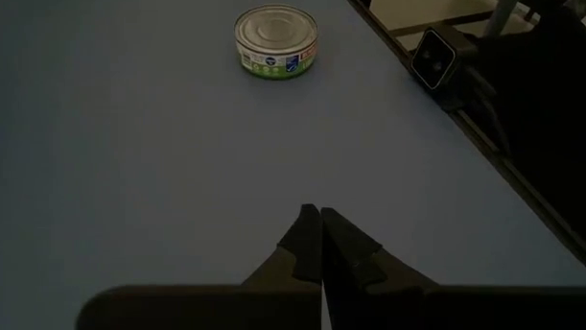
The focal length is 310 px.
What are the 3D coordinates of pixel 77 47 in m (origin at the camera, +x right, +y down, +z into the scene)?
(-0.235, -0.128, 0.339)

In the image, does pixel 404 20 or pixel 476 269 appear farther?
pixel 404 20

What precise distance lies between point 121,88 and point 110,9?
148 millimetres

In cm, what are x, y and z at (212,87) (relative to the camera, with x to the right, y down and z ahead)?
(-8.0, -7.7, 31.1)

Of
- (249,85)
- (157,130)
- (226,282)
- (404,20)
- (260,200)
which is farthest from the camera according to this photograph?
(404,20)

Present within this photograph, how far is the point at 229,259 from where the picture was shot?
21.7 centimetres

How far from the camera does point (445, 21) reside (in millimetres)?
2044

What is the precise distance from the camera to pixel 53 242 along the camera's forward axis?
0.722 feet

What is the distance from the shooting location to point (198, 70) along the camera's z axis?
1.064 ft

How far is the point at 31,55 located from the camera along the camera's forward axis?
0.330 m

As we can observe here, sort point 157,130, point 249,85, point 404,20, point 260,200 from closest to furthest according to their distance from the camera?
point 260,200 < point 157,130 < point 249,85 < point 404,20

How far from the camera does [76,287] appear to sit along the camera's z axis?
0.668 feet

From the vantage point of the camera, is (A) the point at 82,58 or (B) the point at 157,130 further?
(A) the point at 82,58

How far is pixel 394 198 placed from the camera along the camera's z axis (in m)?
0.248

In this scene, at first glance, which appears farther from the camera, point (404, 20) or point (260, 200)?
point (404, 20)

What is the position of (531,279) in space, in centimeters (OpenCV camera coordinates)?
(16.9, 8.1, 21.4)

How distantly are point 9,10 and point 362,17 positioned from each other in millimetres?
424

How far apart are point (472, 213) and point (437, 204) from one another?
0.027m

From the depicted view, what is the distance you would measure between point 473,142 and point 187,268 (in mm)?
265

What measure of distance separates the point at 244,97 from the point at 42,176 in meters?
0.180

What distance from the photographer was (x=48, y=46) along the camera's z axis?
33.9 centimetres

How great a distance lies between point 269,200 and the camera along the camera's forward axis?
243 millimetres

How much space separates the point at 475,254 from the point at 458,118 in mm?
136
